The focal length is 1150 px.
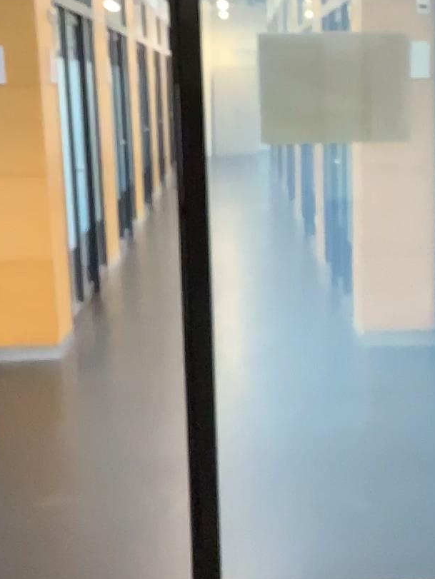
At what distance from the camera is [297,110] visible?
3.17 metres

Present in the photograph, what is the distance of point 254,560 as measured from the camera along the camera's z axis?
350cm

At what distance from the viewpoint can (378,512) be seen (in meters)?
3.43

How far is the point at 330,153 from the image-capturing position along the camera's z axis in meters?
3.17

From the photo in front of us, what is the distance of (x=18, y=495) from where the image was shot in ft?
14.8

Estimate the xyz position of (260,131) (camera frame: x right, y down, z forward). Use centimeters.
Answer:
(12, -43, 318)

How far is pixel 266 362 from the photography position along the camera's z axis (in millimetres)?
3282

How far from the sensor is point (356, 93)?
3.16 m

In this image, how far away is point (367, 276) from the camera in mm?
3215

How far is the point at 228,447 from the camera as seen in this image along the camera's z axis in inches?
132
